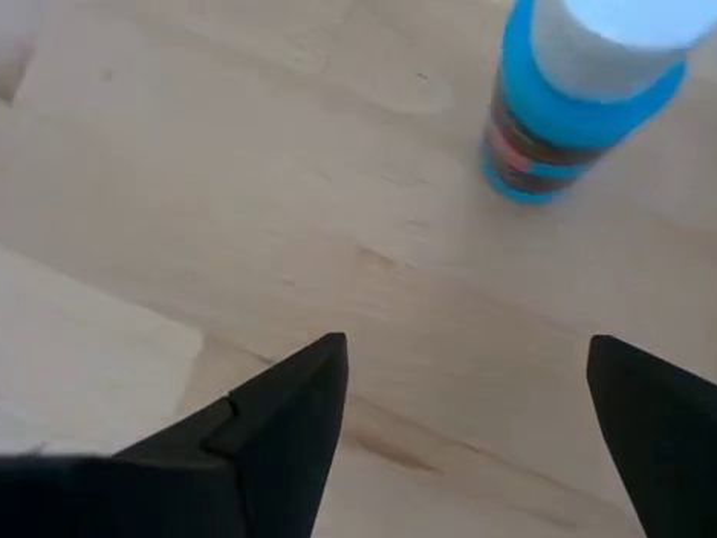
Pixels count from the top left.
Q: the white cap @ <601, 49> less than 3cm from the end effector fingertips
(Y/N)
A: N.
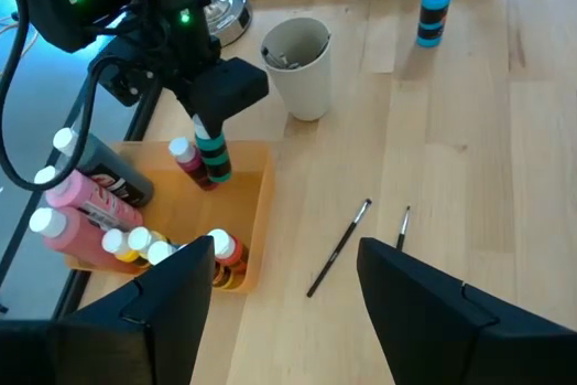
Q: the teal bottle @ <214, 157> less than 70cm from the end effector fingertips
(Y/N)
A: Y.
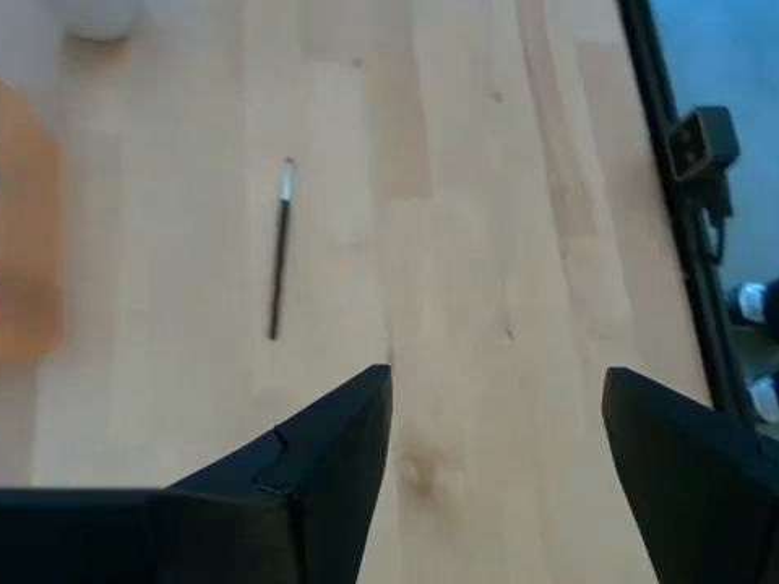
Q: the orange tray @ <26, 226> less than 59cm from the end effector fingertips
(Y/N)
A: Y.
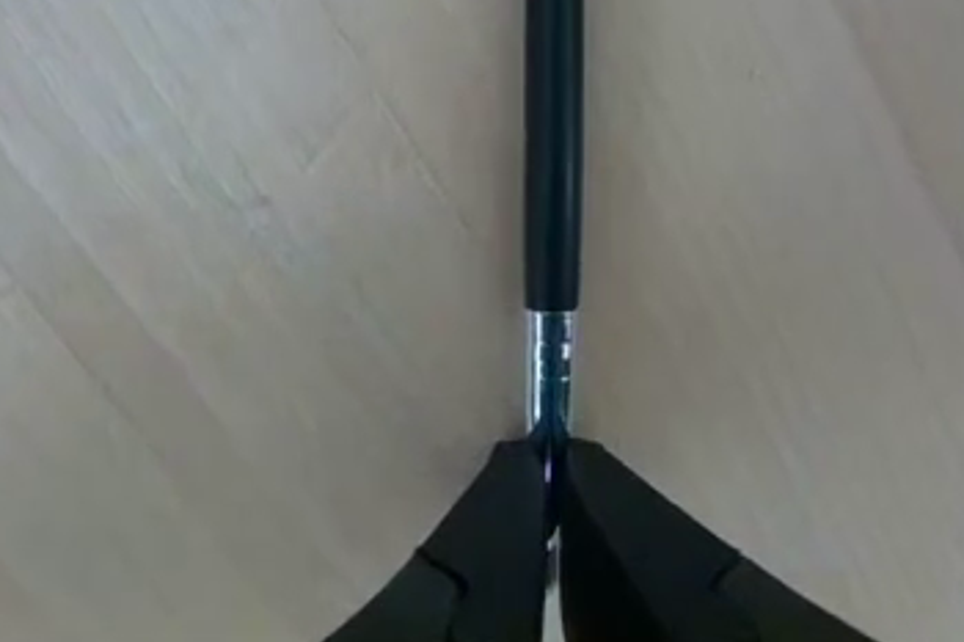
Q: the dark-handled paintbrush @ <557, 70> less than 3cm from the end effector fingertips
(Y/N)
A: N.
